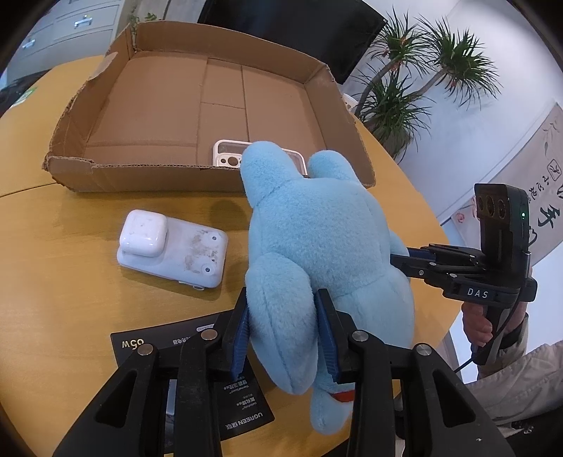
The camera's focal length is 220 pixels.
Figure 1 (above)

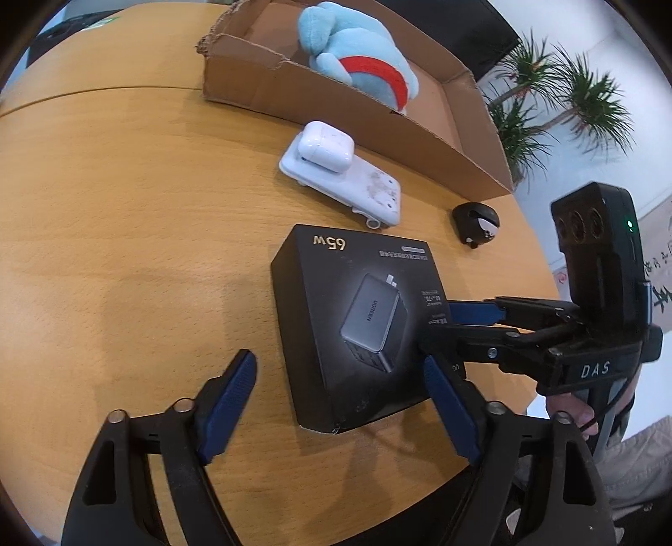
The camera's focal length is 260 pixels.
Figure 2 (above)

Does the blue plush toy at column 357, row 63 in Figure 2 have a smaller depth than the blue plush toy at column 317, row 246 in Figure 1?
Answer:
no
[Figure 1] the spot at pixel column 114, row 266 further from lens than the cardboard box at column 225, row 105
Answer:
no
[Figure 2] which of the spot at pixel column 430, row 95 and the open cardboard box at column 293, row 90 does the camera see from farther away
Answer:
spot at pixel column 430, row 95
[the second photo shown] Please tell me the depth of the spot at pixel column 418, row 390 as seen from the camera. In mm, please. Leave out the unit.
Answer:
129
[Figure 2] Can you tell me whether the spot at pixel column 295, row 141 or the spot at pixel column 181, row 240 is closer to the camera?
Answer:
spot at pixel column 181, row 240
